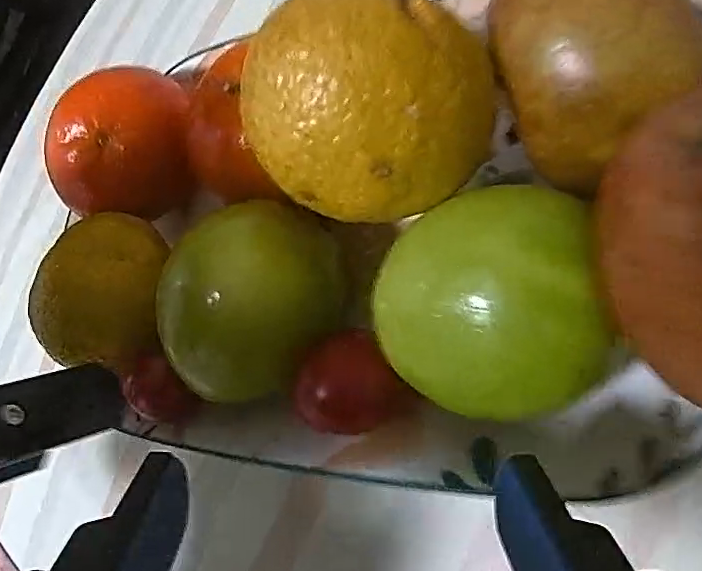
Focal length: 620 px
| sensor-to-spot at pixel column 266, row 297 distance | 0.16 m. |
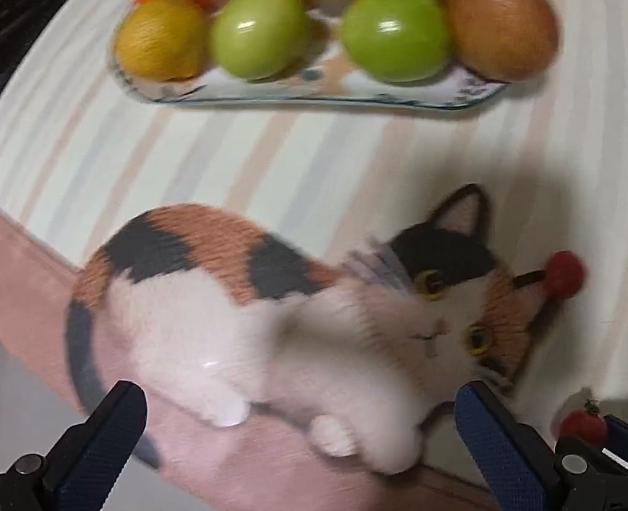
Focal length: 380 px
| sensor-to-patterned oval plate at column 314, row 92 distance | 0.20 m. |
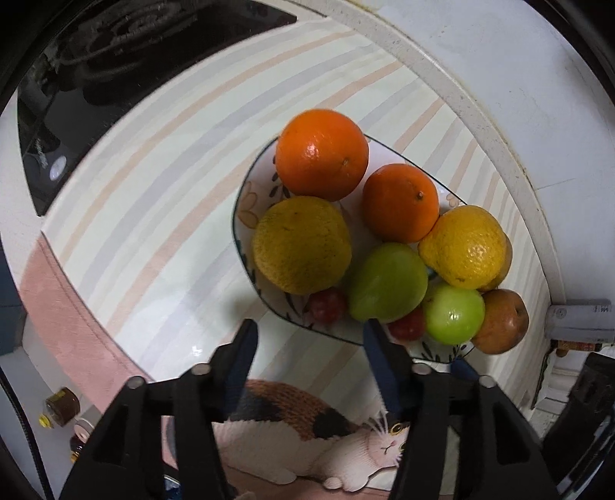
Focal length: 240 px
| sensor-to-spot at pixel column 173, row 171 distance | 0.16 m. |
